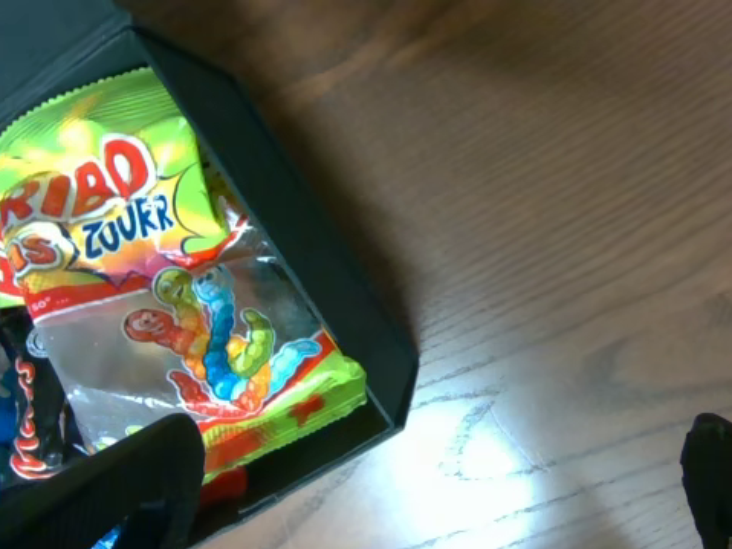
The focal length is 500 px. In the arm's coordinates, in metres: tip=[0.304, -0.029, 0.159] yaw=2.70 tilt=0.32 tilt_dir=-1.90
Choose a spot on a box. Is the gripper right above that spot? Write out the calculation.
Box: pixel (38, 46)
Going straight down, the gripper lands at: (453, 303)
Offset right in the picture ≈ -0.152 m
Offset up in the picture ≈ 0.106 m
Picture right, in the arm's axes = (cos(yaw), sin(yaw)) = (cos(2.70), sin(2.70)) = (-0.904, 0.427)
Picture up, in the arm's axes = (-sin(yaw), cos(yaw)) = (-0.427, -0.904)
Move = offset right · picture right + offset up · picture up = -0.152 · (-0.904, 0.427) + 0.106 · (-0.427, -0.904) = (0.092, -0.161) m
New position = tip + move = (0.304, -0.029) + (0.092, -0.161) = (0.396, -0.190) m
Length of the move = √(0.092² + (-0.161)²) = 0.185 m
Lined up (within 0.02 m)? 0.185 ≥ 0.02, so no
